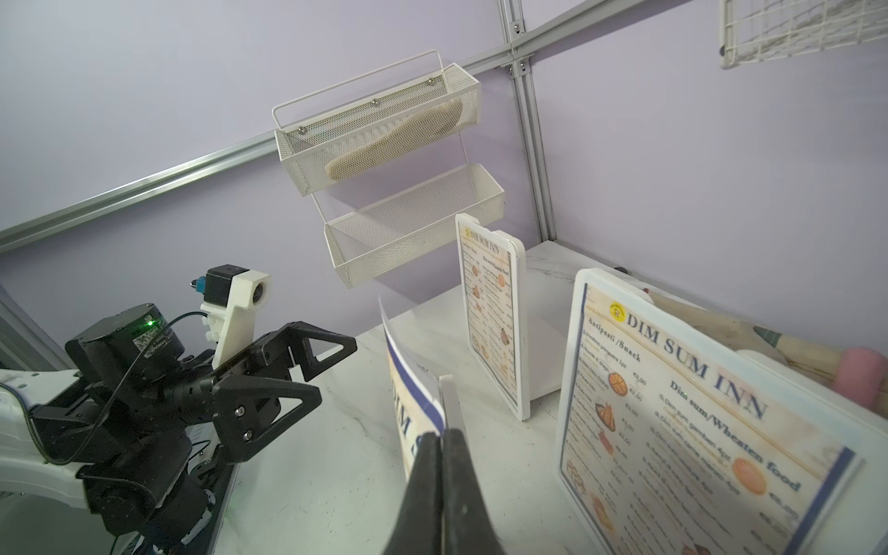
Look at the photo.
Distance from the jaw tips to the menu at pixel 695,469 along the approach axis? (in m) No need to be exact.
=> Around 0.05 metres forward.
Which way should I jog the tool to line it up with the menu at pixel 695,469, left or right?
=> Right, as far as I can tell.
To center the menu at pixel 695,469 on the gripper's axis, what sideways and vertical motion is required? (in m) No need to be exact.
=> It's 0.14 metres right and 0.08 metres down in the gripper's frame.
